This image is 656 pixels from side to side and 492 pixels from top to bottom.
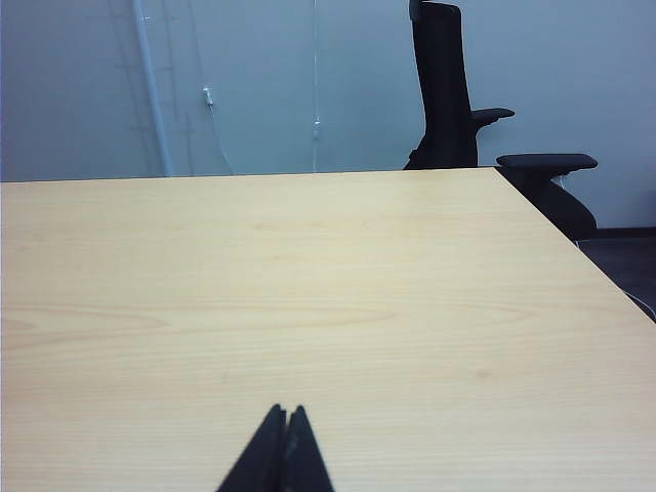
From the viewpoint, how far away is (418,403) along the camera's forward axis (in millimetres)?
302

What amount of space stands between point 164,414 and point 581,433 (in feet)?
0.84

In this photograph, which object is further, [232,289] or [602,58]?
[602,58]

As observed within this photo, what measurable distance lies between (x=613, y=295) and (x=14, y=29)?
2.02m

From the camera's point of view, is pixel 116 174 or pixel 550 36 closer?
pixel 550 36

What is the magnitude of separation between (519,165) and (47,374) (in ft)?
3.74

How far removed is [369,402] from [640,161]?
204.3 centimetres

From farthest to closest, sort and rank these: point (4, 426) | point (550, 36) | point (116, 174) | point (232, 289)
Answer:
point (116, 174) → point (550, 36) → point (232, 289) → point (4, 426)

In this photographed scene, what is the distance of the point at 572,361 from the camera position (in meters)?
0.33

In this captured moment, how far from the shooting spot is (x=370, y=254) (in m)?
0.48

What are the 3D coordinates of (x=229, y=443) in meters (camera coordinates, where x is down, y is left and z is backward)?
(0.119, 0.063, -0.280)

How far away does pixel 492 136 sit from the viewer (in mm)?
1843

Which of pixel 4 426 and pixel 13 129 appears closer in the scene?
pixel 4 426

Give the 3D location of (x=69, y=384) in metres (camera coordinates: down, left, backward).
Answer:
(0.098, 0.185, -0.328)

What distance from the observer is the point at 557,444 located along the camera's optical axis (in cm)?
27.1

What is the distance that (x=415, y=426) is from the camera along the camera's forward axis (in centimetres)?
28.5

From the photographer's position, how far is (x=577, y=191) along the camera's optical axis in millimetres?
1948

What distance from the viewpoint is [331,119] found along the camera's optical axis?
1790 mm

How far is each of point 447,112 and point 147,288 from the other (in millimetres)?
1015

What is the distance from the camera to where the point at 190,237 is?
52.9cm

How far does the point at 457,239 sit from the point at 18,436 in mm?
413

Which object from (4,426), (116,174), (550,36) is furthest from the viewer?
(116,174)

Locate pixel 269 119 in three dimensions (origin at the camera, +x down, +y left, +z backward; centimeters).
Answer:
(-48.0, 24.9, -179.1)
